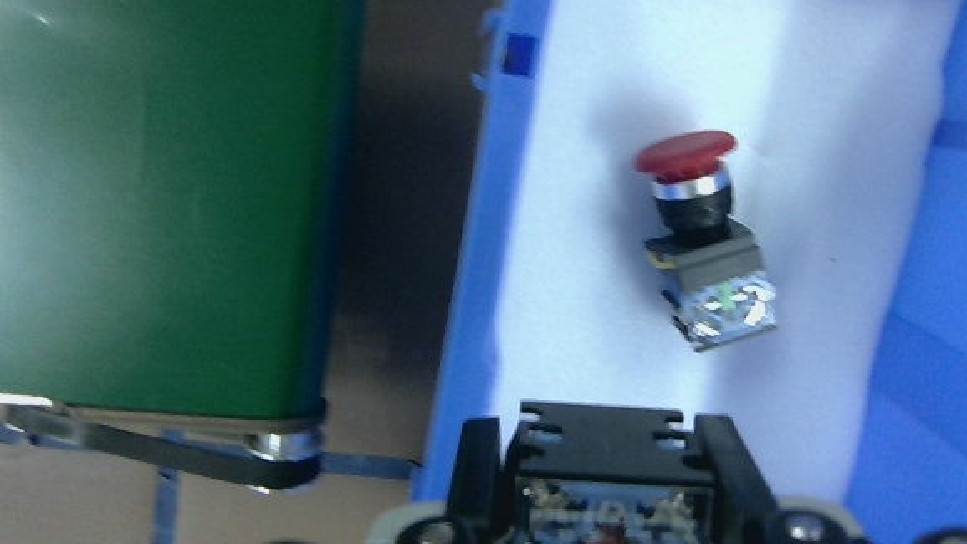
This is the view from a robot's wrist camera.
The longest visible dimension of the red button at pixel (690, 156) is 4 centimeters.
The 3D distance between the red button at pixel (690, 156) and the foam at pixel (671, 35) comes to 5 centimeters.
